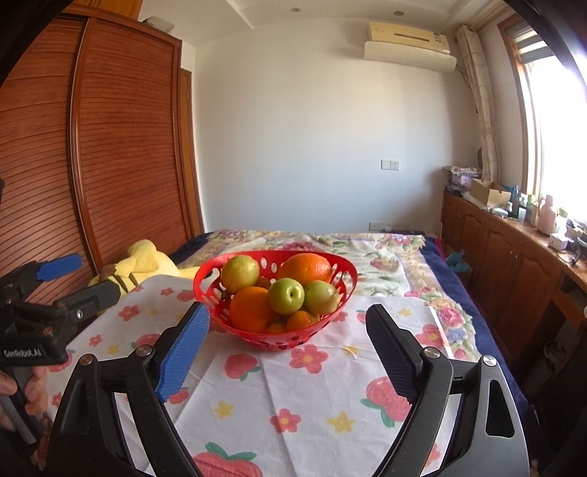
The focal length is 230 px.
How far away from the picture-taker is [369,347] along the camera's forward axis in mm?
304

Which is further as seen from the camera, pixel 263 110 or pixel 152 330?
pixel 263 110

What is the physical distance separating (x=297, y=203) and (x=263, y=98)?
108.8cm

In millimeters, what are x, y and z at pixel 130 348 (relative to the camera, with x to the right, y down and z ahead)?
(-274, 183, 291)

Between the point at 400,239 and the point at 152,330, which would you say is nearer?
the point at 152,330

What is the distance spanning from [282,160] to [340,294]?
1.886 m

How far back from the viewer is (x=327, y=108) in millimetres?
1736

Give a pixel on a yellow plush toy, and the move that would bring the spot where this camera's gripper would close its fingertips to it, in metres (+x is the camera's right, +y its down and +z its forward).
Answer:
(146, 264), offset (-0.504, 0.041, 0.563)

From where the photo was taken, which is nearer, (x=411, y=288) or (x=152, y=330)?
(x=152, y=330)

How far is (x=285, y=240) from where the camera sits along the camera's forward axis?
1.392 meters

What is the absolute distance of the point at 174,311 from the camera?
1.305ft

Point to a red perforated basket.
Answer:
(345, 289)

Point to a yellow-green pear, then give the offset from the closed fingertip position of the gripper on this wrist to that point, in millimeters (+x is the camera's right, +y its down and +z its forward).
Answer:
(240,273), offset (-76, 13, 227)

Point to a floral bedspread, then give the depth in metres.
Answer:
(385, 257), 1.134 metres

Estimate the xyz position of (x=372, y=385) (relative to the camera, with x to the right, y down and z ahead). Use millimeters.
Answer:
(112, 188, 239)

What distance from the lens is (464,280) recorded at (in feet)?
4.223

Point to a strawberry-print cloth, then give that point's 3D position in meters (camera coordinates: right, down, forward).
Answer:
(312, 396), at (0.031, 0.193, 0.236)

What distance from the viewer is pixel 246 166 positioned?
210.5 cm

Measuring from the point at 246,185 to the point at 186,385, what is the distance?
210.9cm

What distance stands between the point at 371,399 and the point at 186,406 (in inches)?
9.25

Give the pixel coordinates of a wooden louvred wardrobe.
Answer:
[91, 154]

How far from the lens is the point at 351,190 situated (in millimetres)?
1997

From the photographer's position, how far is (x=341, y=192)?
2027mm
